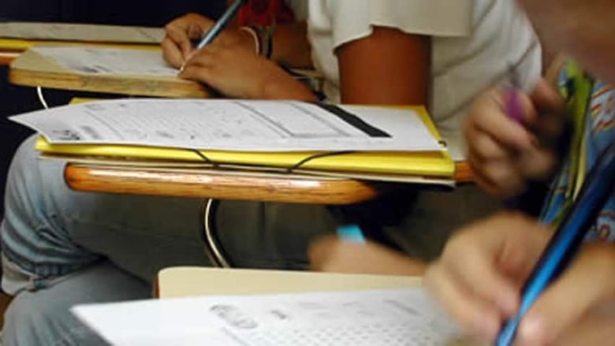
The segment joining the wooden desk @ (229, 184) and the yellow plastic folder @ (279, 160) has a length of 4 cm.
Going by longest dimension, the larger of the yellow plastic folder @ (279, 160) and the rubber band around folder @ (287, 169) is the yellow plastic folder.
